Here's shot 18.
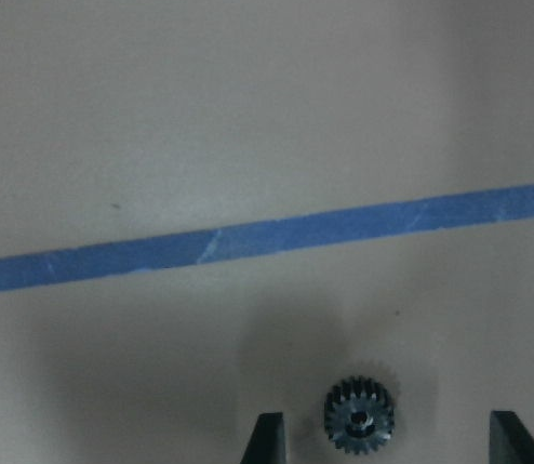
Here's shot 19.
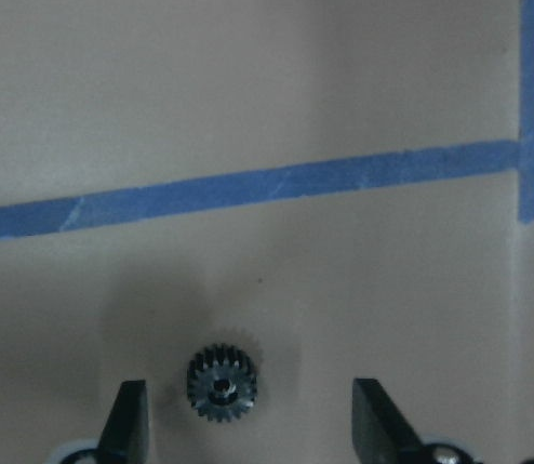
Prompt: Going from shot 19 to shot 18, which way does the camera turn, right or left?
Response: Left.

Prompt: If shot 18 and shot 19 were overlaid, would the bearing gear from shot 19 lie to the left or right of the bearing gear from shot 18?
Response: Left.

